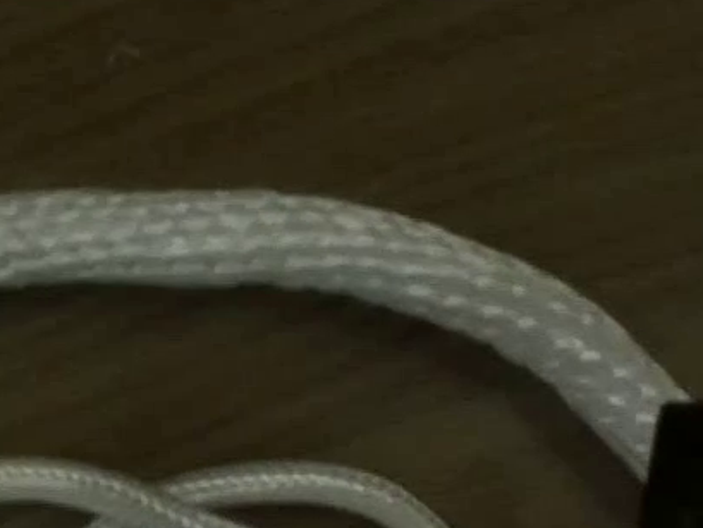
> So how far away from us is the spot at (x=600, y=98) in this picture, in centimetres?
19.8cm.
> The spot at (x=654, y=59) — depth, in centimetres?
19.9cm.
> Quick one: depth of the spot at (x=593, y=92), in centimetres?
19.7cm.
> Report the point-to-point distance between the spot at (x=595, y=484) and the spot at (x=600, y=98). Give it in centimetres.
6.1cm.
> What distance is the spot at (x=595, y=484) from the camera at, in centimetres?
21.1cm.
